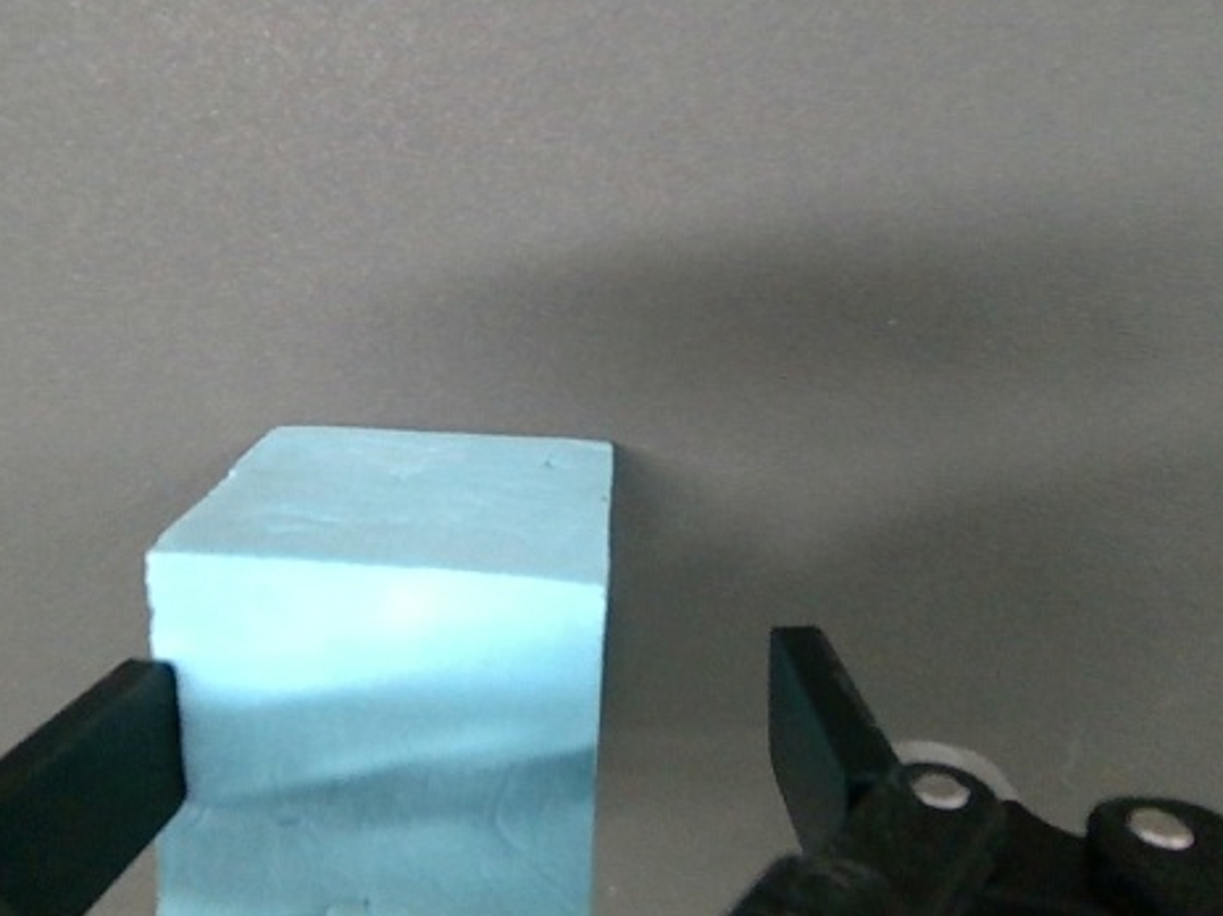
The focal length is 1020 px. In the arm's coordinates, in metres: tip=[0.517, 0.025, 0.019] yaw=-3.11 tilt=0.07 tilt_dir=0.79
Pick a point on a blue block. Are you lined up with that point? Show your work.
Blue block: at (390, 680)
Spot straight below the gripper: (478, 697)
Offset right in the picture ≈ -0.007 m
Offset up in the picture ≈ 0.019 m
Picture right, in the arm's axes = (cos(yaw), sin(yaw)) = (cos(-3.11), sin(-3.11)) = (-1.000, -0.032)
Picture up, in the arm's axes = (-sin(yaw), cos(yaw)) = (0.032, -1.000)
Move = offset right × picture right + offset up × picture up = -0.007 × (-1.000, -0.032) + 0.019 × (0.032, -1.000) = (0.008, -0.019) m
Target = tip + move = (0.517, 0.025) + (0.008, -0.019) = (0.525, 0.006) m
Distance to move = √(0.008² + (-0.019)²) = 0.021 m
Lined up (within 0.02 m)? 0.021 ≥ 0.02, so no
